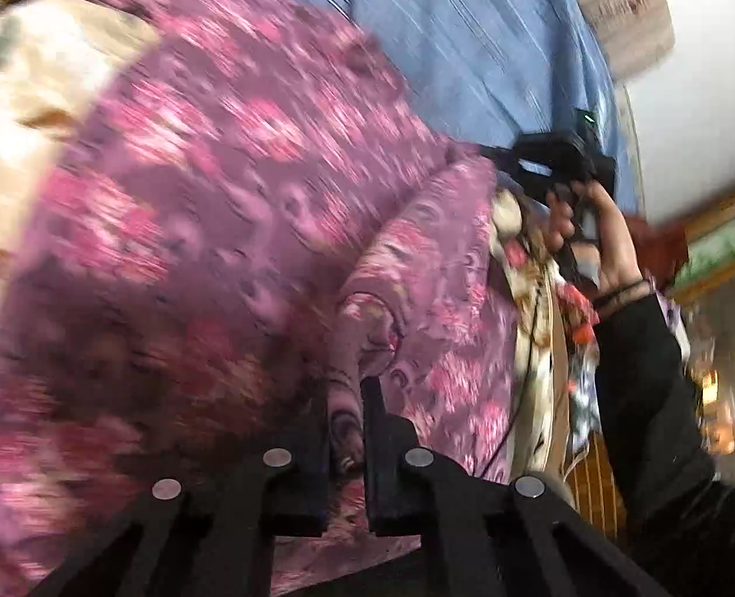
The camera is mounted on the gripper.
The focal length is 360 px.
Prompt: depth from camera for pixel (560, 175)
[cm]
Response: 33.6 cm.

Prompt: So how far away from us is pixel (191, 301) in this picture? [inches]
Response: Around 5.3 in.

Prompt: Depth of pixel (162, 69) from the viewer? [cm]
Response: Approximately 14.7 cm.

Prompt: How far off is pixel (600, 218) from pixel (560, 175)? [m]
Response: Around 0.064 m.

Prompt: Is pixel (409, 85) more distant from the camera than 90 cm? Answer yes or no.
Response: No

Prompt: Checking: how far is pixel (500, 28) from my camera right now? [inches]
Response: Roughly 16.5 in from the viewpoint.

